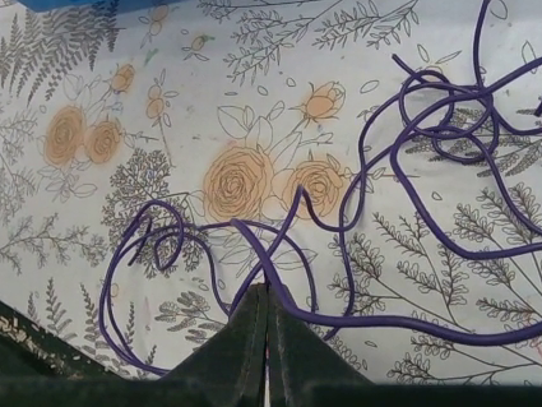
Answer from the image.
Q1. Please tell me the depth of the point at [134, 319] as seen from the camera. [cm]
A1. The point at [134, 319] sits about 25.3 cm away.

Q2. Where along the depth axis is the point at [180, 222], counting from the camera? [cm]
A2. The camera is 25.1 cm from the point at [180, 222].

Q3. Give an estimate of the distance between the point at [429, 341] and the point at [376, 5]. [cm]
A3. Approximately 14.2 cm.

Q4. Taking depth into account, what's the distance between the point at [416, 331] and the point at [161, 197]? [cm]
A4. My estimate is 14.7 cm.

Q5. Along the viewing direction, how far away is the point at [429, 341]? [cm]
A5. Roughly 17.5 cm from the viewpoint.

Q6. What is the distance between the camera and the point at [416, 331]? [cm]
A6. Estimated at 17.7 cm.

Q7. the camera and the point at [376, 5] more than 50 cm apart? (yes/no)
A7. No.

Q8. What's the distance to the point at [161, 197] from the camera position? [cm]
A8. Roughly 26.3 cm from the viewpoint.

